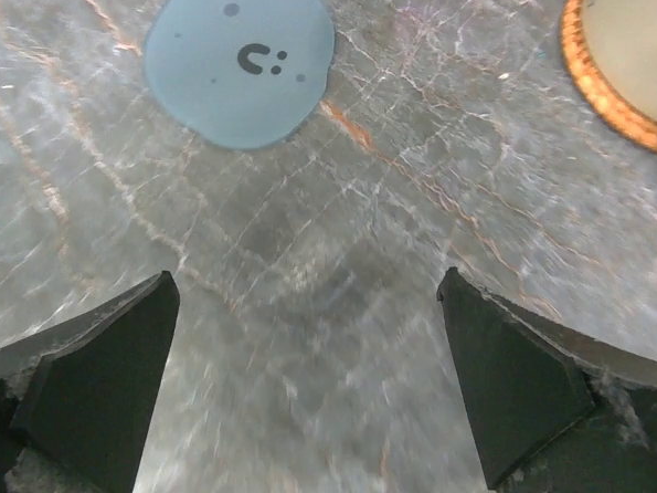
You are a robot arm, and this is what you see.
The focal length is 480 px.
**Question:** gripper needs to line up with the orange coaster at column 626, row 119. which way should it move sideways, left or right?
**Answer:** right

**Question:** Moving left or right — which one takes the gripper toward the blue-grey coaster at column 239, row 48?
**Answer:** left

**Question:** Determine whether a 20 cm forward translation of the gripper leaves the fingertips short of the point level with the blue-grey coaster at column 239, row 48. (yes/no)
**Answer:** no

